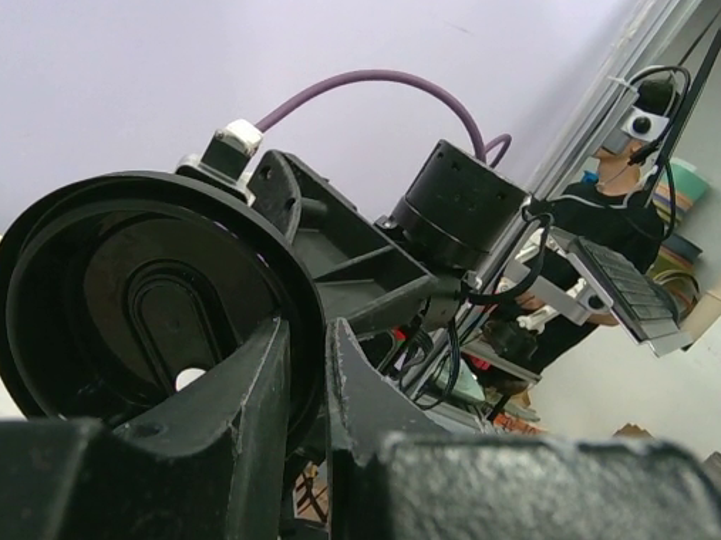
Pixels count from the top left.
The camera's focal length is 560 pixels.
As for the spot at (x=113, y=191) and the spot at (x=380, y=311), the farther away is the spot at (x=380, y=311).
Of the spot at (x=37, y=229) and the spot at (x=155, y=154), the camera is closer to the spot at (x=37, y=229).
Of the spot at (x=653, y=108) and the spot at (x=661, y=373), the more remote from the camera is the spot at (x=661, y=373).
